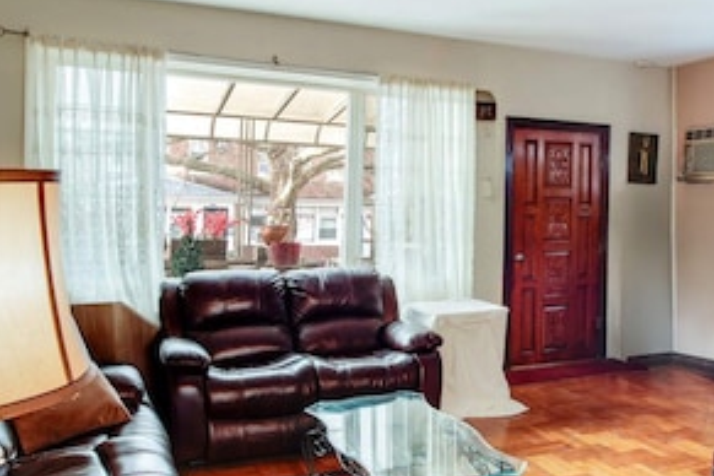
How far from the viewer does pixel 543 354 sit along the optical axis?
563 centimetres

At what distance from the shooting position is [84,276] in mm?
4450

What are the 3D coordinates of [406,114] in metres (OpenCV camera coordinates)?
(0.38, -0.86, 5.10)

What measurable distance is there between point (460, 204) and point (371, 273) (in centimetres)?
93

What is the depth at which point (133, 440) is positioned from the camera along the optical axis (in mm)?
2798

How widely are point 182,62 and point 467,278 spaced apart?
2350 millimetres

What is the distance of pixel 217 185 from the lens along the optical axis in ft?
16.8

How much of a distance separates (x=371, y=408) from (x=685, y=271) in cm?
363

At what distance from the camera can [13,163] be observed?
14.7ft

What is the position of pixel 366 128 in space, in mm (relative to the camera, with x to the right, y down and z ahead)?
(115, -772, 5261)

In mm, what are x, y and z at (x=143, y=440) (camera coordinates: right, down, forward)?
(-764, 763, 2811)

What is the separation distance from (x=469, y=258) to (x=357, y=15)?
1828 millimetres

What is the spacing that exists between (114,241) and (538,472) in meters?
2.78

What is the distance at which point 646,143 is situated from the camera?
5.80 m

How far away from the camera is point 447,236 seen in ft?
17.0

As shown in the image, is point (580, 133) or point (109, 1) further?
point (580, 133)

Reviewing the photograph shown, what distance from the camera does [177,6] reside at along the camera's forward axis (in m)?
4.77

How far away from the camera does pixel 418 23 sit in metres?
4.92

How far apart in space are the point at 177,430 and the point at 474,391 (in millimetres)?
1890

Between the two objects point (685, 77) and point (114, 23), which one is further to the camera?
point (685, 77)
